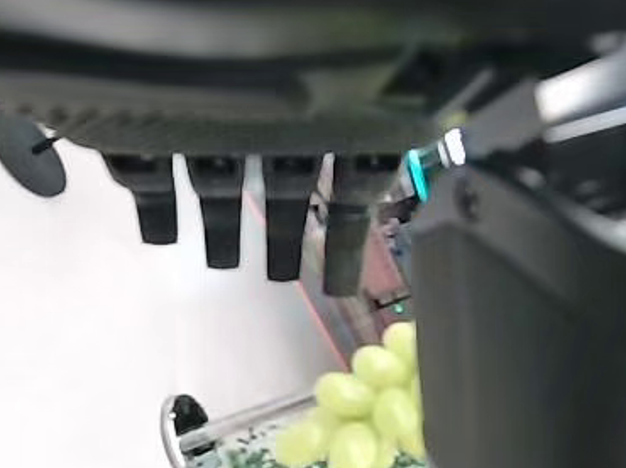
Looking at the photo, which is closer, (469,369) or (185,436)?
(469,369)

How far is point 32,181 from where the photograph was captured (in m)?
1.253

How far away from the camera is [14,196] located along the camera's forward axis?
1.183m

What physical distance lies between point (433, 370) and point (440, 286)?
17 mm

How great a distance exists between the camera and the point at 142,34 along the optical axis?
4.6 cm

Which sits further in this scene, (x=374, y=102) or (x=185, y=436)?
(x=185, y=436)

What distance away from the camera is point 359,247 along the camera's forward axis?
0.150 meters

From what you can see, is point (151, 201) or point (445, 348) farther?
point (151, 201)

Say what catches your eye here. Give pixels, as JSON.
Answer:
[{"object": "grapes", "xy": [356, 409]}]

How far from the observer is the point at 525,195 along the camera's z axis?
56 mm

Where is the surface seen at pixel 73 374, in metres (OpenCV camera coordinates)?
(-0.556, 0.321, 1.101)

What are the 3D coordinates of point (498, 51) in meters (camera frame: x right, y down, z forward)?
(0.015, -0.015, 0.049)

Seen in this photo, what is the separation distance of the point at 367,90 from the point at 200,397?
1.711m

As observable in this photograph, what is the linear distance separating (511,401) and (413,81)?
0.038 meters

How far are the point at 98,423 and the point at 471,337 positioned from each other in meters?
1.239

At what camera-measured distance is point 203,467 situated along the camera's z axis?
1415 millimetres

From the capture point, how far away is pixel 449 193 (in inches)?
2.53

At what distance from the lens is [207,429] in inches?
56.24
